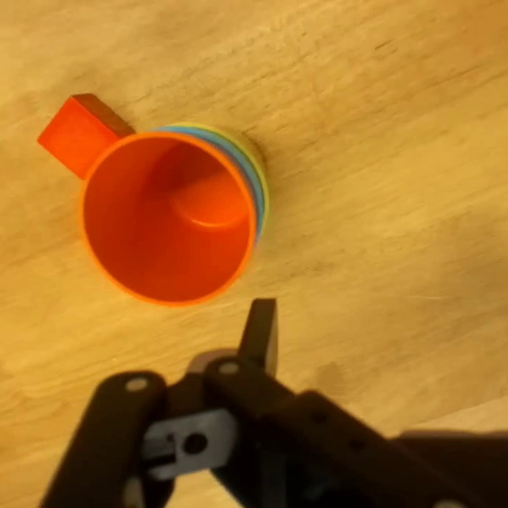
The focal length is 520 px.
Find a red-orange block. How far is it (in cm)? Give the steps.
Pixel: (84, 129)
Opposite edges: (60, 161), (108, 107)
Apparent size = sqrt((108 - 60)**2 + (161 - 107)**2) = 72 px
Real size ~ 4.4 cm
Depth = focal length * real size / apparent size = 520 * 4.4 / 72 = 31.8 cm
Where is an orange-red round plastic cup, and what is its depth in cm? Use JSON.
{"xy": [168, 207], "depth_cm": 33.5}
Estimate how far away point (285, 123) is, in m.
0.330
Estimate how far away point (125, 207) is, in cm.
28.5
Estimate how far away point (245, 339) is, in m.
0.129
